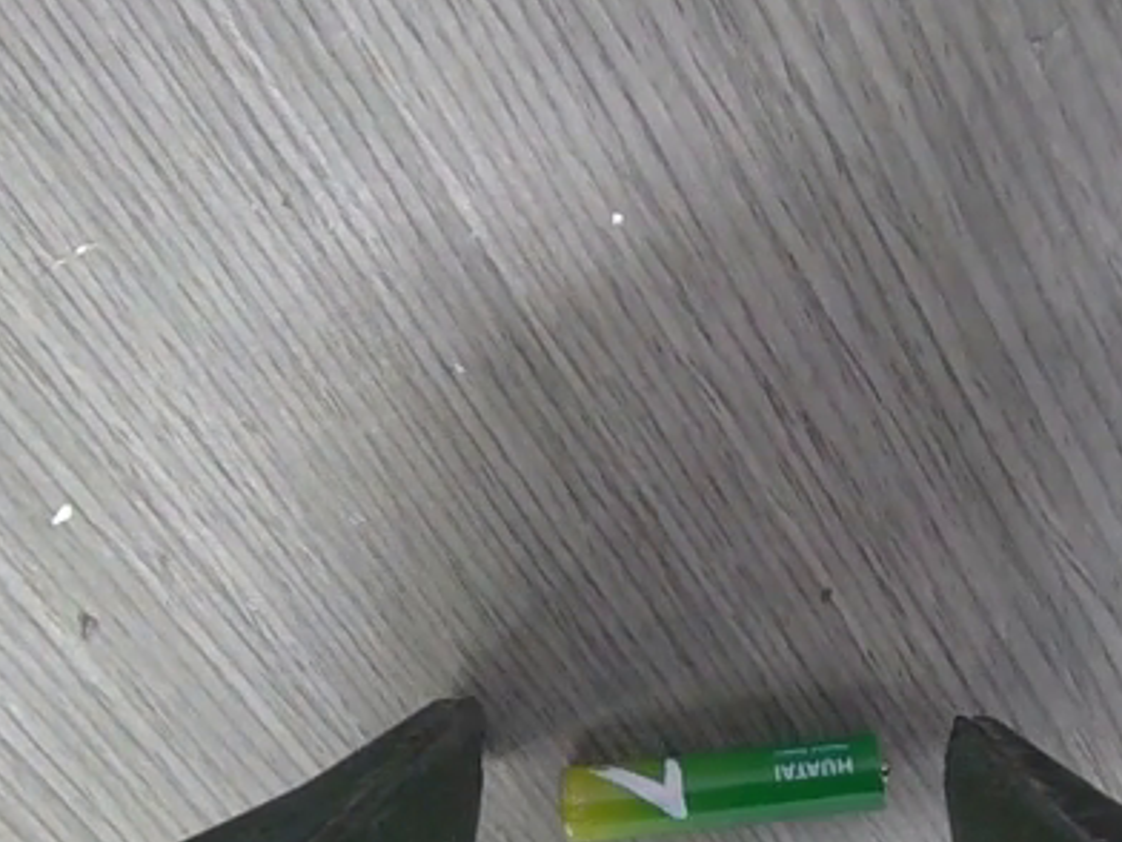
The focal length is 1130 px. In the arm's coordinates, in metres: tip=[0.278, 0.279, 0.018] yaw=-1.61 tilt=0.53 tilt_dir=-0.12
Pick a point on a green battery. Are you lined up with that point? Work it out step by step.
Green battery: pixel (716, 791)
Where the gripper would land: (710, 718)
Error right in the image ~ 0.000 m
Error up in the image ~ -0.007 m
Image right, in the arm's axes = (cos(yaw), sin(yaw)) = (cos(-1.61), sin(-1.61)) = (-0.039, -0.999)
Image up, in the arm's axes = (-sin(yaw), cos(yaw)) = (0.999, -0.039)
Move = error right * image right + error up * image up = 0.000 * (-0.039, -0.999) + (-0.007) * (0.999, -0.039) = (-0.007, 0.000) m
New position = tip + move = (0.278, 0.279) + (-0.007, 0.000) = (0.271, 0.279) m
Distance to move = sqrt((-0.007)**2 + 0.000**2) = 0.007 m
Lined up (within 0.02 m)? 0.007 < 0.02, so yes
